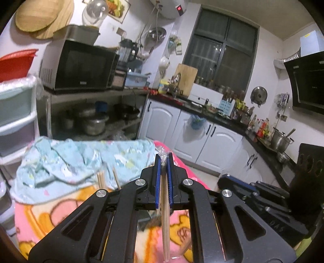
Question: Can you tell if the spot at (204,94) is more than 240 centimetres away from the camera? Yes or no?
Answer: no

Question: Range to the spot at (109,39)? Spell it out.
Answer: ninety-one centimetres

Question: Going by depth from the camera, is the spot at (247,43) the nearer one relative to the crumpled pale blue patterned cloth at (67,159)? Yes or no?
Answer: no

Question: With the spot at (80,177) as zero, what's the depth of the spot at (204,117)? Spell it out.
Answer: one hundred centimetres

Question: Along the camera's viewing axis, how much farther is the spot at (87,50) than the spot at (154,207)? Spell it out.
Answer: forty-one centimetres

